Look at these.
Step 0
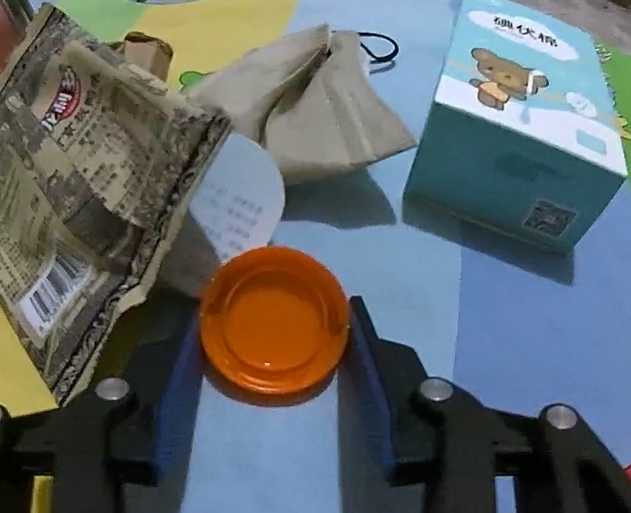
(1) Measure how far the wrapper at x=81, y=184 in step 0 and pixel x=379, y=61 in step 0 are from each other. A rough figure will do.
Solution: 158 mm.
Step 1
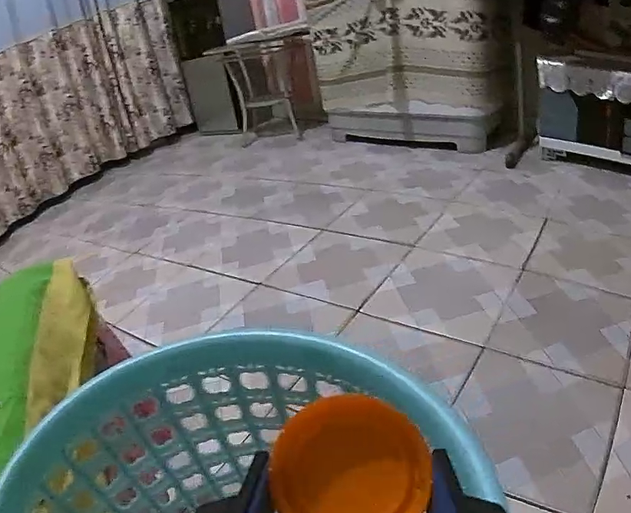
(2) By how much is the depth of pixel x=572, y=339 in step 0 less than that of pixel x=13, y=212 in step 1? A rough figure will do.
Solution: 2079 mm.
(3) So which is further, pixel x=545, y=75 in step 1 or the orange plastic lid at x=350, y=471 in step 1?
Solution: Pixel x=545, y=75 in step 1.
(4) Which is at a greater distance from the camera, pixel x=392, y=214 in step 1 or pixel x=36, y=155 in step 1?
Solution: Pixel x=36, y=155 in step 1.
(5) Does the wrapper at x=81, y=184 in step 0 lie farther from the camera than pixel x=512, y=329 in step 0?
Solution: No.
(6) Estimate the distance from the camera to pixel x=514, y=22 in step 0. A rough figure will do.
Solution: 156 mm.
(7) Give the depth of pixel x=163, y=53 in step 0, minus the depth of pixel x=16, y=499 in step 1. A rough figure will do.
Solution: -42 mm.
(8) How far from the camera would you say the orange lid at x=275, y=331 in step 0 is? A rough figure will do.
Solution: 119 mm.
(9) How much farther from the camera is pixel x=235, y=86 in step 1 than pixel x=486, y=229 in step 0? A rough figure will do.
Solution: 2421 mm.
